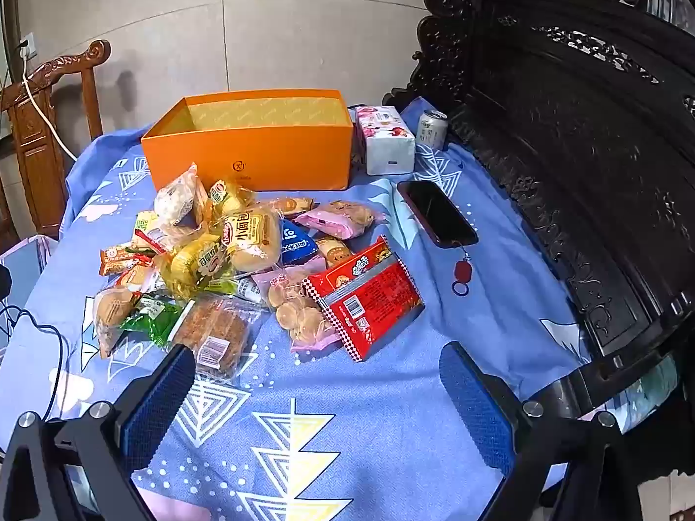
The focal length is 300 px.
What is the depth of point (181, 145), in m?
0.41
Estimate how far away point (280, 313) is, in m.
0.31
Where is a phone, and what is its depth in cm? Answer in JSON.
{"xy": [433, 207], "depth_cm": 46.2}
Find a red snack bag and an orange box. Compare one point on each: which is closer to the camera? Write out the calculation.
Red snack bag: at (365, 294), depth ≈ 29.7 cm
Orange box: at (266, 138), depth ≈ 41.6 cm
Compare the depths: 29.7 < 41.6
Closer: red snack bag
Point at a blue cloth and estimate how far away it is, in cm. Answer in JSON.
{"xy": [332, 454], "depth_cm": 22.6}
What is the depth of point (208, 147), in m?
0.42
